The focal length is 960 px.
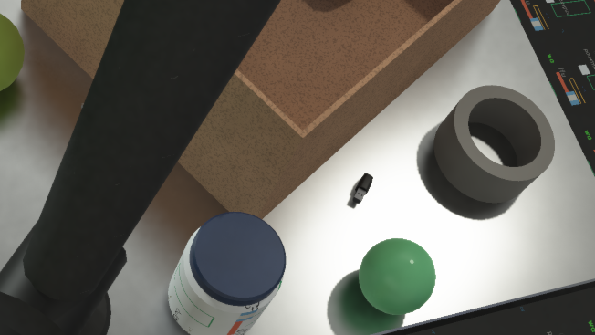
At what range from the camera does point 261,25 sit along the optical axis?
0.368 meters

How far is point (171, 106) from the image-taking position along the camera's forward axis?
1.322 ft

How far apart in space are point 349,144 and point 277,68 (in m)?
0.103

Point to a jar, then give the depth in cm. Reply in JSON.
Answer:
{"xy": [226, 277], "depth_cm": 72.0}

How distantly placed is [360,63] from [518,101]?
0.524ft

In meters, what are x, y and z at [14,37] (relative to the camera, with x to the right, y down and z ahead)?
(-0.240, -0.110, 0.812)

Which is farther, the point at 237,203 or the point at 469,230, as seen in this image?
the point at 469,230

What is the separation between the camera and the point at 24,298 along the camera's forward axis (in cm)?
63.2

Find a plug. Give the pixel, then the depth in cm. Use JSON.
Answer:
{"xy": [362, 187], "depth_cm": 89.6}

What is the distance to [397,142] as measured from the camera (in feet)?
3.105

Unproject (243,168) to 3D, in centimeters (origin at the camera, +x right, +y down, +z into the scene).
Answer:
(-4.5, 0.1, 79.7)

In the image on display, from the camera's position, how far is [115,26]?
0.397 metres

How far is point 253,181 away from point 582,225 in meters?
0.362

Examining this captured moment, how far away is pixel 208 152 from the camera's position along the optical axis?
821mm

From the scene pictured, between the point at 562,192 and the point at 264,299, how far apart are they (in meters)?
0.383

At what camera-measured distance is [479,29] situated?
1046 mm

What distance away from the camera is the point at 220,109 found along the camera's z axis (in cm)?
76.7

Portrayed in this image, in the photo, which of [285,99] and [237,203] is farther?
[285,99]
